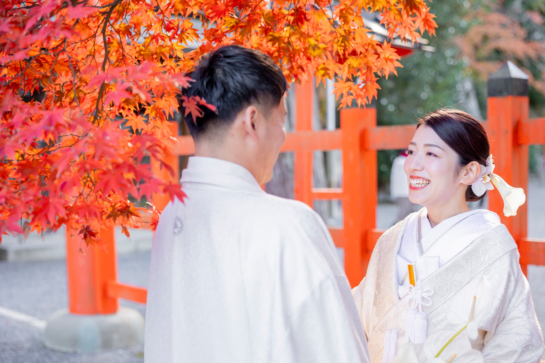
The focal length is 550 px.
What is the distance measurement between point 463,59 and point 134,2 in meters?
13.2

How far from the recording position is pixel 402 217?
7672 mm

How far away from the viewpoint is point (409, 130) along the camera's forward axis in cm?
299

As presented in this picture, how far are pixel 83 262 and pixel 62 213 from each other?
3312 millimetres

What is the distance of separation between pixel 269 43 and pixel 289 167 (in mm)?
4383

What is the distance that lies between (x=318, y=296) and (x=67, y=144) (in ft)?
3.64

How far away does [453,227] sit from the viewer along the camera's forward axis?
6.28ft

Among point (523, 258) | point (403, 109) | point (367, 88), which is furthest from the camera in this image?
point (403, 109)

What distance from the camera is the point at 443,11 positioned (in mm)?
12086

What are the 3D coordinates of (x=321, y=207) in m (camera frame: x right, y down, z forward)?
(0.76, 0.41, 8.59)

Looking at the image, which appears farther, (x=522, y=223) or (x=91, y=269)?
(x=91, y=269)

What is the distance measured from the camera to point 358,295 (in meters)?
2.09

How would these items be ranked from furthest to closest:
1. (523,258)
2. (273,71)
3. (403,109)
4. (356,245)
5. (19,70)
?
(403,109) > (356,245) > (523,258) > (19,70) > (273,71)

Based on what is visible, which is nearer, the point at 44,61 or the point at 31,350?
the point at 44,61

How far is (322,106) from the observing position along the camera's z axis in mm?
13656

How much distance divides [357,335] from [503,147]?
6.02 ft

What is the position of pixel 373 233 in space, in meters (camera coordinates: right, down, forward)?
(0.60, 0.30, 3.26)

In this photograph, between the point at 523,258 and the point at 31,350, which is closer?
the point at 523,258

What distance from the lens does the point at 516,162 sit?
2705mm

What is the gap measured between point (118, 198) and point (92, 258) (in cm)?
274

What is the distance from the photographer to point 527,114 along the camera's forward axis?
272 cm

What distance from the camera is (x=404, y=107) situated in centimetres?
1330

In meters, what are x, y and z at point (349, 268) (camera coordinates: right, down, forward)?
(0.46, 0.52, 3.29)
